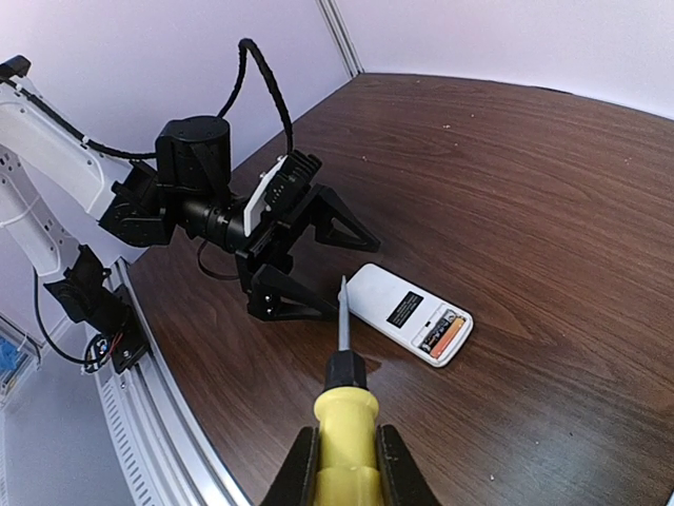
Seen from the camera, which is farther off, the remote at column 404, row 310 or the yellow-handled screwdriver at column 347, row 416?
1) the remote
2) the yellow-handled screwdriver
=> 1
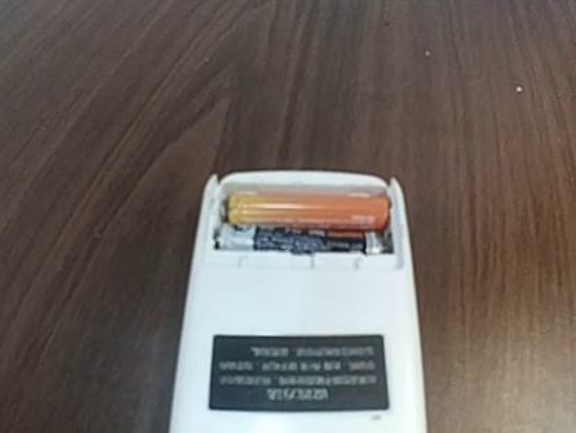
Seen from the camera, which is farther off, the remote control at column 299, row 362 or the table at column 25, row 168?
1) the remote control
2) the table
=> 2
